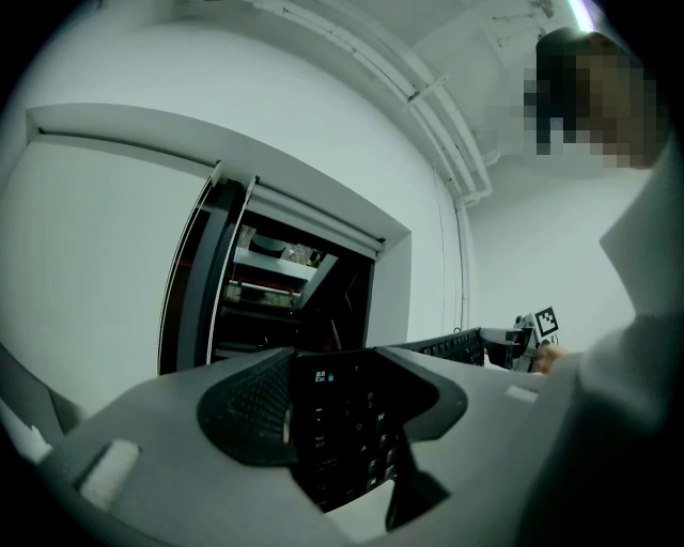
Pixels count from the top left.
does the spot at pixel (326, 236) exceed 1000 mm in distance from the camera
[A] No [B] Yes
A
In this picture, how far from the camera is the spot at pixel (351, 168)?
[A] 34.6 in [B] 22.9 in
B
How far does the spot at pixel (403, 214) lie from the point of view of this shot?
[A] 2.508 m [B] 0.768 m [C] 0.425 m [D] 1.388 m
B
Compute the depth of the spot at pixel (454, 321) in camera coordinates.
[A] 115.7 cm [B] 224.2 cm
A
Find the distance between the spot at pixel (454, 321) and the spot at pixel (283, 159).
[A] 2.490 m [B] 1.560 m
B
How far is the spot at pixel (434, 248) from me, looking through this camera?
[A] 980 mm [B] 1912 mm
A
